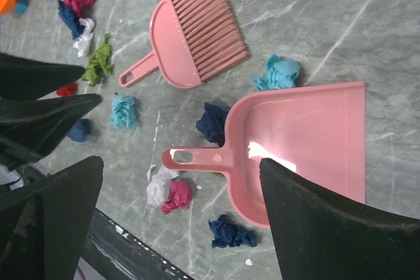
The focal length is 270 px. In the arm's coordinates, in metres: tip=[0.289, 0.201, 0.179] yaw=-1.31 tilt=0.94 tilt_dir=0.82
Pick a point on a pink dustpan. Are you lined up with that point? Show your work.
Pink dustpan: pixel (302, 142)
Where the gripper would land if lowered vertically: (279, 131)
Gap right in the picture ≈ 0.023 m
Gap up in the picture ≈ -0.010 m
Picture right, in the arm's axes = (cos(yaw), sin(yaw)) = (cos(-1.31), sin(-1.31)) = (0.258, -0.966)
Picture up, in the arm's axes = (-sin(yaw), cos(yaw)) = (0.966, 0.258)
Move = gap right × picture right + gap up × picture up = 0.023 × (0.258, -0.966) + (-0.010) × (0.966, 0.258) = (-0.004, -0.025) m
New position = tip + move = (0.289, 0.201) + (-0.004, -0.025) = (0.285, 0.176) m
Distance to move = √((-0.004)² + (-0.025)²) = 0.025 m
Lined up (within 0.02 m)? 0.025 ≥ 0.02, so no
